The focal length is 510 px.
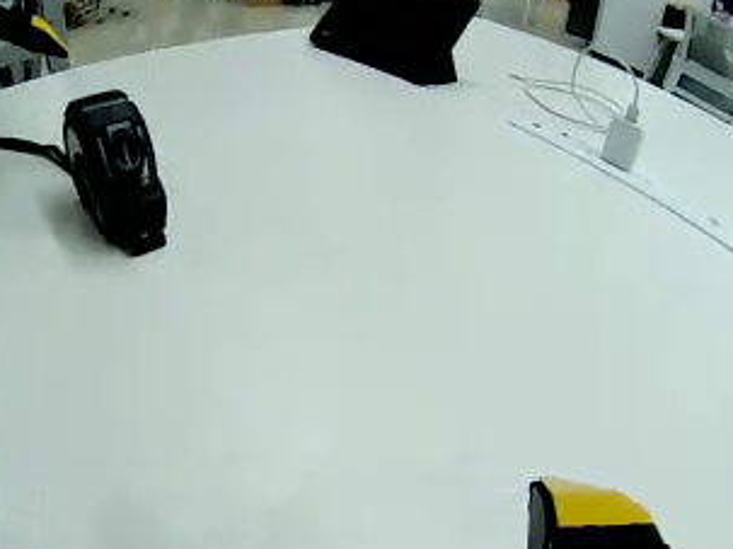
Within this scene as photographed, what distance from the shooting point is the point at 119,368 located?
228 millimetres

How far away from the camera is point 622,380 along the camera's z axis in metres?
0.275

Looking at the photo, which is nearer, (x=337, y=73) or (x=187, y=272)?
(x=187, y=272)

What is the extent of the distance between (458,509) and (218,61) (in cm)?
61.1

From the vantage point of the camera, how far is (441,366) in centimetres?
26.5

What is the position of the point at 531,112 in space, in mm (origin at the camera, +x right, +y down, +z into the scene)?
(216, -198, 609)

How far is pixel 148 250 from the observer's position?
0.298 metres

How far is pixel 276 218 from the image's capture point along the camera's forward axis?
348 mm

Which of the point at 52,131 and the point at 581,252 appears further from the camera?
the point at 52,131

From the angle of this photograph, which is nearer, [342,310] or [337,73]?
[342,310]

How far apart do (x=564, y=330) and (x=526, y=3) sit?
5965 mm

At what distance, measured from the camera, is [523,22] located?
186.34 inches

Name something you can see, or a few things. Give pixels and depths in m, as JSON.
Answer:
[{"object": "tape measure", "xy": [114, 165], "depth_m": 0.272}]

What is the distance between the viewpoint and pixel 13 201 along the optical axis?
0.320 metres

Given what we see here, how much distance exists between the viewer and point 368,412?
236 mm

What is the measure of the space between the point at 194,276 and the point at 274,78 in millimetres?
376

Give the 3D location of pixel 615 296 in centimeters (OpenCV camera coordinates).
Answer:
(17.9, 1.7, 33.6)

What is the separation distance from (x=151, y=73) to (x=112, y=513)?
54.8 centimetres
